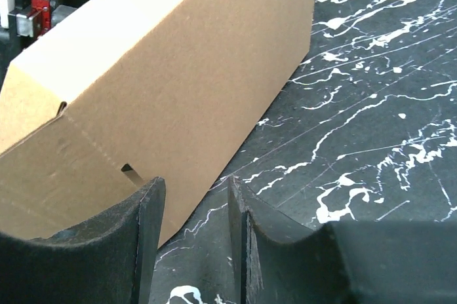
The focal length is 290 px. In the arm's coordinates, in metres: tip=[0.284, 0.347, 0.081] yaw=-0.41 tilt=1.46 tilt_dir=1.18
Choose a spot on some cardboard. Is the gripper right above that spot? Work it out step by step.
Cardboard: at (139, 91)
Going straight down, the gripper lands at: (214, 223)
Offset right in the image ≈ -0.013 m
Offset up in the image ≈ 0.019 m
Image right, in the arm's axes = (cos(yaw), sin(yaw)) = (cos(-0.41), sin(-0.41)) = (0.917, -0.399)
Image up, in the arm's axes = (-sin(yaw), cos(yaw)) = (0.399, 0.917)
Move = offset right · image right + offset up · image up = -0.013 · (0.917, -0.399) + 0.019 · (0.399, 0.917) = (-0.004, 0.023) m
New position = tip + move = (0.284, 0.347) + (-0.004, 0.023) = (0.280, 0.370) m
Length of the move = √((-0.004)² + 0.023²) = 0.023 m
Lined up (within 0.02 m)? 0.023 ≥ 0.02, so no
